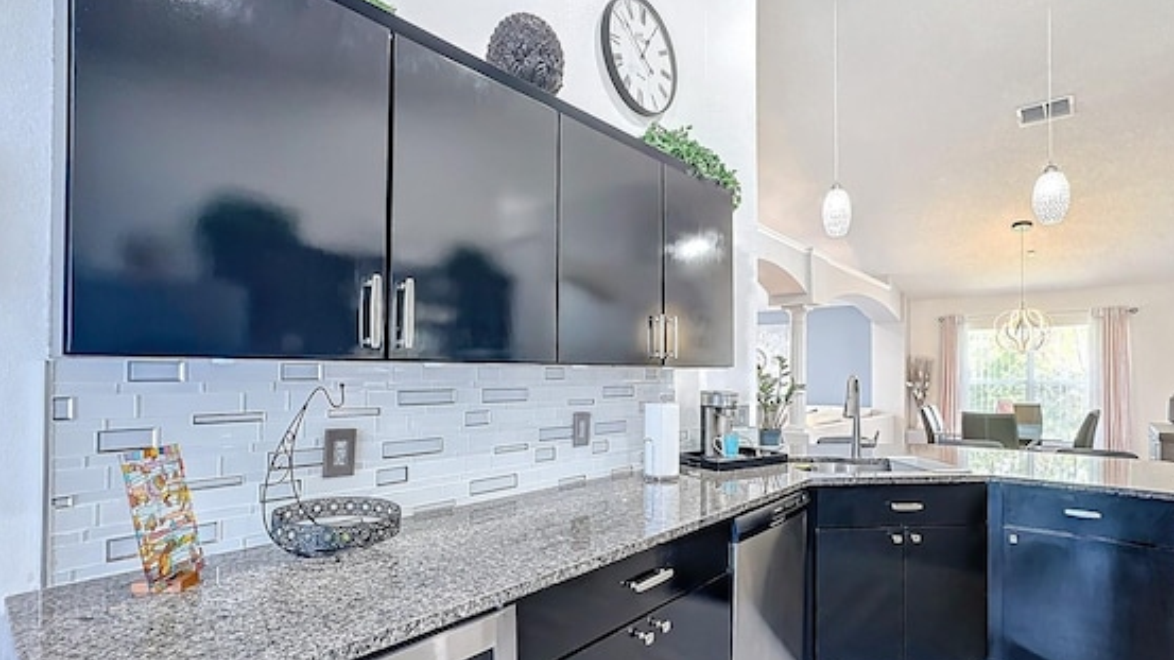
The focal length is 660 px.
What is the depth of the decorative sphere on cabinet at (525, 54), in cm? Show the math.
Endpoints: (490, 36), (564, 71)
Physical size ≈ 24.7 cm
Apparent size = sqrt((564 - 490)^2 + (71 - 36)^2) = 82 px
Depth = focal length * physical size / apparent size = 660 * 24.7 / 82 = 198.8 cm
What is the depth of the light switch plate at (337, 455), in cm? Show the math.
Endpoints: (341, 428), (338, 478)
Physical size ≈ 12.8 cm
Apparent size = sqrt((341 - 338)^2 + (478 - 428)^2) = 50 px
Depth = focal length * physical size / apparent size = 660 * 12.8 / 50 = 169.0 cm
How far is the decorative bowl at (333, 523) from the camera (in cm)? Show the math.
Endpoints: (267, 533), (401, 519)
Physical size ≈ 30.3 cm
Apparent size = sqrt((401 - 267)^2 + (533 - 519)^2) = 135 px
Depth = focal length * physical size / apparent size = 660 * 30.3 / 135 = 148.1 cm
